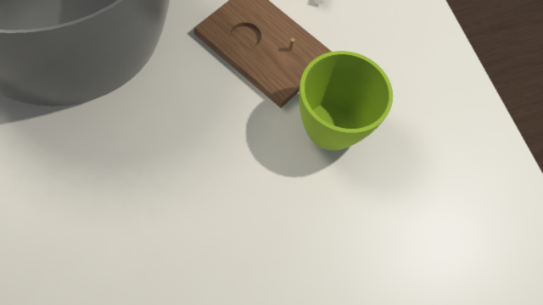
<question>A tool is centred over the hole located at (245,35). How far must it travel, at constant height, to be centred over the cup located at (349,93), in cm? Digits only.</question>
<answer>12.8</answer>
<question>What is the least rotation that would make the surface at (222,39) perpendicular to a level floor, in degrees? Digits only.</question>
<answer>90</answer>
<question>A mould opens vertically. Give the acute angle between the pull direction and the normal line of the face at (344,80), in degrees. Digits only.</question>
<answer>77</answer>
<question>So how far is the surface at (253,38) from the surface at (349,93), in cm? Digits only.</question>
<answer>11.8</answer>
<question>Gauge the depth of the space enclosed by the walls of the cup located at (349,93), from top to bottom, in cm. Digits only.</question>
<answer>6.7</answer>
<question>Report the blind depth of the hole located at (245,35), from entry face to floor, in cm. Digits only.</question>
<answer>0.7</answer>
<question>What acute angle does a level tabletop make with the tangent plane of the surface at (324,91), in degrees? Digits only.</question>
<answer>73</answer>
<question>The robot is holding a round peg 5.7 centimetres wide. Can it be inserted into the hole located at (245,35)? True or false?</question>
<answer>false</answer>
